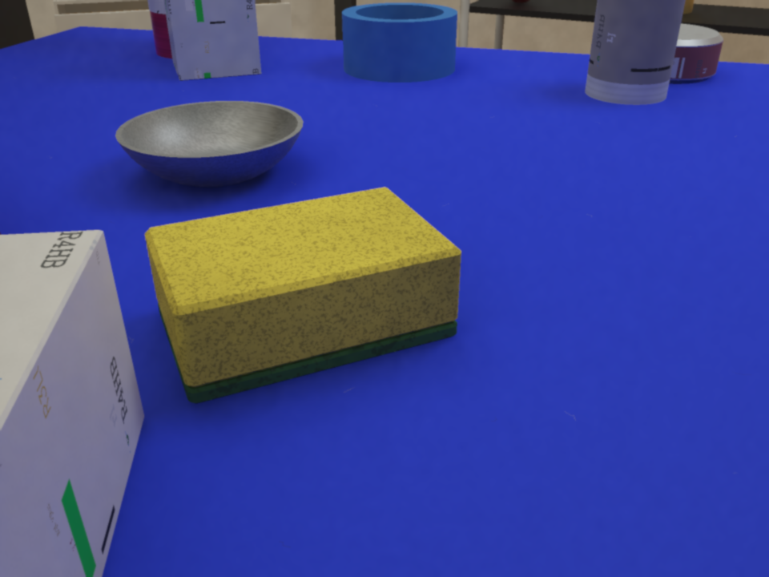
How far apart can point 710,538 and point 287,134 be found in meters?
0.318

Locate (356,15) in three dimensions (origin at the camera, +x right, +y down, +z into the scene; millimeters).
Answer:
(-23, -229, 601)

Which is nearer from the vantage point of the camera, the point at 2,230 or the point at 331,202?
the point at 331,202

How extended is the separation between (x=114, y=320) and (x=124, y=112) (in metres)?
0.370

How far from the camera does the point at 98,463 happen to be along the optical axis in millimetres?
181

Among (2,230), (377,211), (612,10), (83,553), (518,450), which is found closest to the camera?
(83,553)

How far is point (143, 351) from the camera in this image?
0.864ft

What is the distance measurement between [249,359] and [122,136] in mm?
215

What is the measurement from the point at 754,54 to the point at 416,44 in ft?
10.743

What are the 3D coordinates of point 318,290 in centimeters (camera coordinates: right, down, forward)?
(-2.2, 0.1, 23.5)

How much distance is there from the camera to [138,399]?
225 millimetres

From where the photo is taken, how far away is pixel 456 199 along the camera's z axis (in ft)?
1.262

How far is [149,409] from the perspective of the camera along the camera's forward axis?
0.235 metres

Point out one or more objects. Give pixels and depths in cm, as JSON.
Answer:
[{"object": "bowl", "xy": [211, 138], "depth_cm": 44.6}, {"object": "sponge", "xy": [299, 289], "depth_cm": 23.2}]

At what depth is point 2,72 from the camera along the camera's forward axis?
2.078ft

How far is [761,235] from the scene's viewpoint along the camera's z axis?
345mm

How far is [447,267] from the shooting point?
253mm

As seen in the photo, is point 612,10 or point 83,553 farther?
point 612,10
